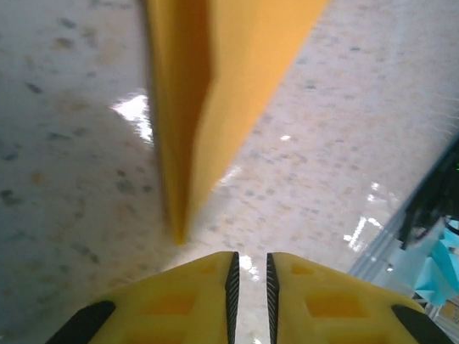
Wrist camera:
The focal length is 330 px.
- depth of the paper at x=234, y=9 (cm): 7.5
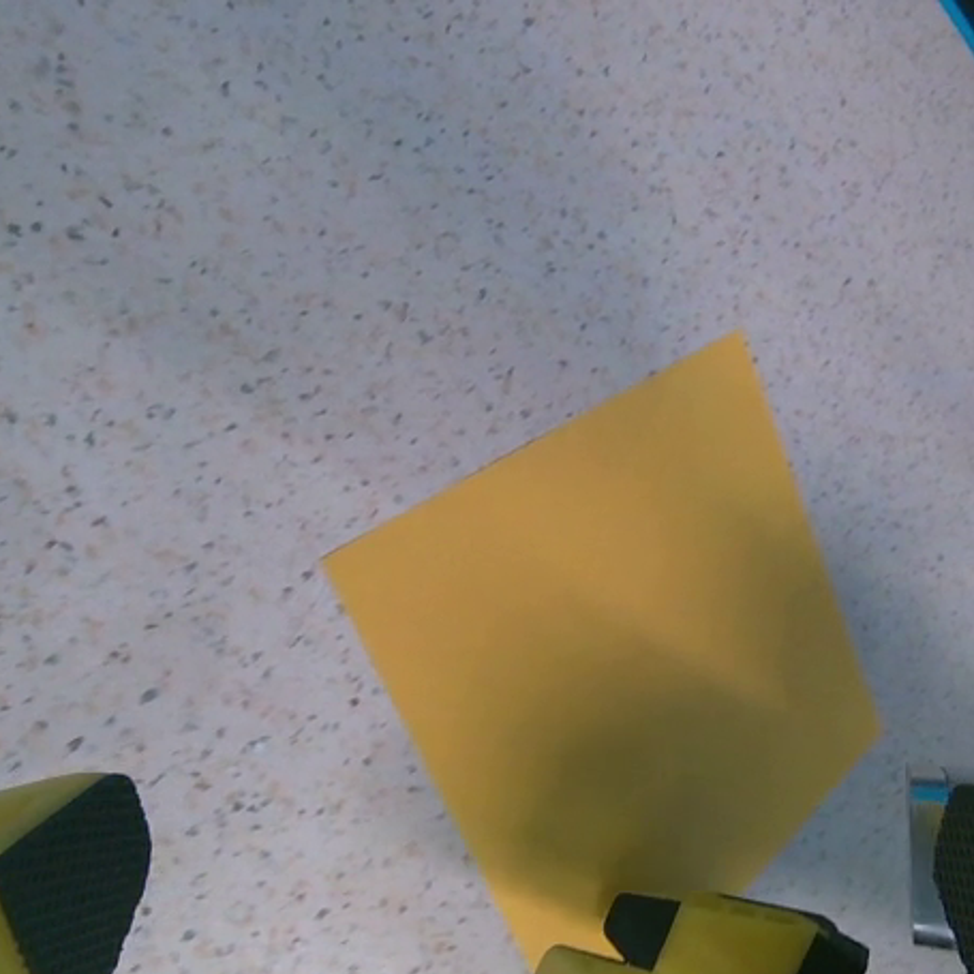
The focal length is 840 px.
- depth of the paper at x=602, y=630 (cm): 28.3
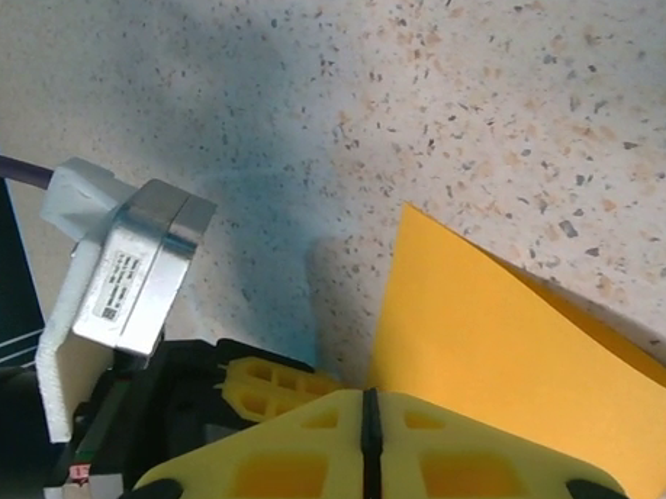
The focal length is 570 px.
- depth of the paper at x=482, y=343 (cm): 16.5
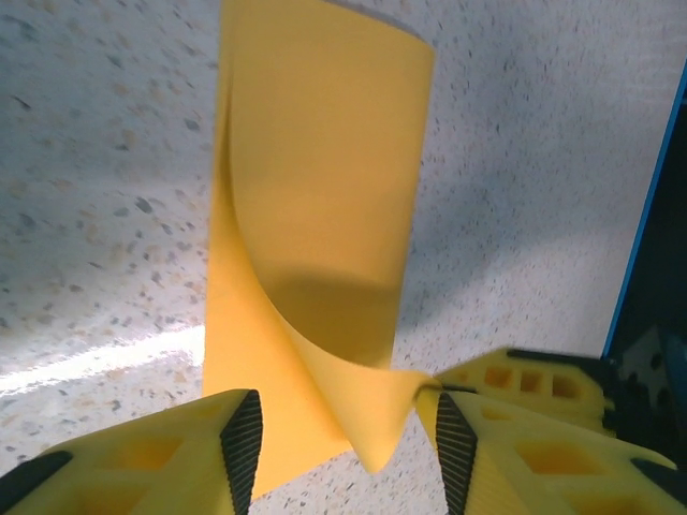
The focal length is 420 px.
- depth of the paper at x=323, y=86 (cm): 14.4
